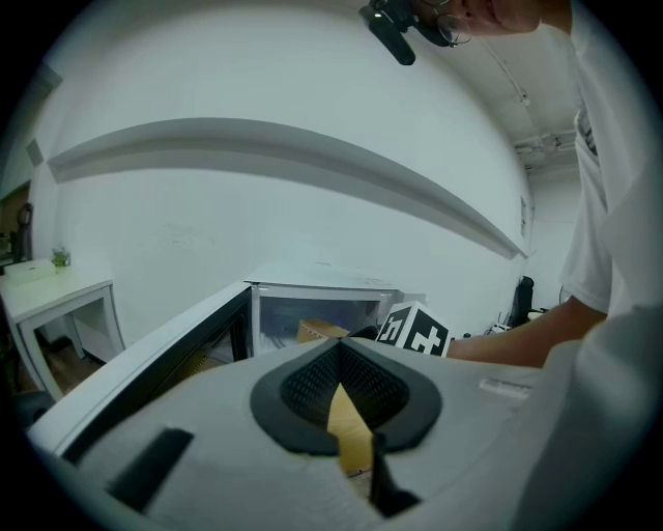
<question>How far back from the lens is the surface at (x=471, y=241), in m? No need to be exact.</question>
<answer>1.07 m</answer>
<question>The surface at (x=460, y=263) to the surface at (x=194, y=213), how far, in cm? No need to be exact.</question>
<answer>172 cm</answer>
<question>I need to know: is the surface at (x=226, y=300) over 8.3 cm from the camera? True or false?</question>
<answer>true</answer>
